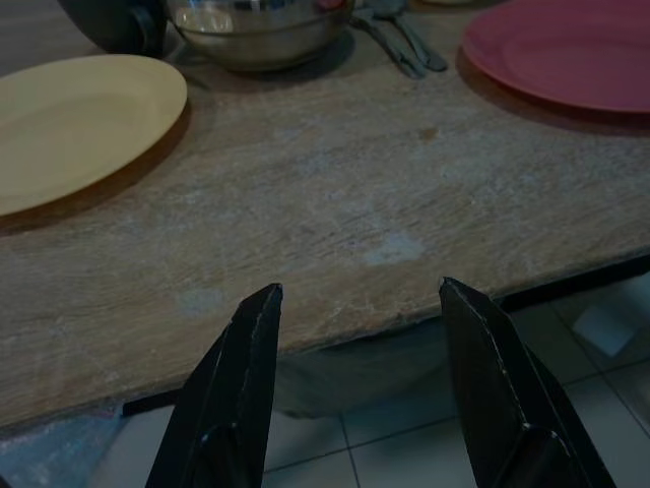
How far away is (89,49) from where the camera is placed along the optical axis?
0.446m

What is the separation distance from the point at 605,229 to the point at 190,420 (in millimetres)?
211

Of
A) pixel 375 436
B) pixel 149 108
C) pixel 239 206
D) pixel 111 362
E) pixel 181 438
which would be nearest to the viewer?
pixel 181 438

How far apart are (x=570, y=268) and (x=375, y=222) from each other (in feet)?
0.312

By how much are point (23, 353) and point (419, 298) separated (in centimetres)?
17.9

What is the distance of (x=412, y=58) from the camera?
35.8cm

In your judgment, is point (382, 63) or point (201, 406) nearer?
point (201, 406)

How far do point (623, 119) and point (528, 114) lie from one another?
57 millimetres

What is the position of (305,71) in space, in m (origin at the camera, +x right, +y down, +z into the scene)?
(-0.020, -0.151, 0.364)

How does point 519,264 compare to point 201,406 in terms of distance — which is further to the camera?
point 519,264

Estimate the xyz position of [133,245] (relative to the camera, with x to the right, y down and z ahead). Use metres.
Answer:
(-0.106, 0.002, 0.224)

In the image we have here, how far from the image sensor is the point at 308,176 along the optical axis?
10.02 inches

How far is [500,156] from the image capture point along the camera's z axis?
0.821 feet

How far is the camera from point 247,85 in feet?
1.168

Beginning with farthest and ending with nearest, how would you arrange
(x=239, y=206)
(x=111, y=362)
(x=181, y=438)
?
(x=239, y=206), (x=111, y=362), (x=181, y=438)

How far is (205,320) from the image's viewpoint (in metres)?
0.185

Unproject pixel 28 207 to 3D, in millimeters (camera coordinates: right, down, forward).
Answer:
(-177, -20, 241)

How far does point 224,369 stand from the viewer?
2.94 inches

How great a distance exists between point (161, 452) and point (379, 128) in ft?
0.845

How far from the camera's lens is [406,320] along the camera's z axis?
0.600 ft

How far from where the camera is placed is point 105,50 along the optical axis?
40.1cm

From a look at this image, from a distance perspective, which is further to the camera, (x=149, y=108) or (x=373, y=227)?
(x=149, y=108)

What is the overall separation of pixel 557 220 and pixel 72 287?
0.248 metres
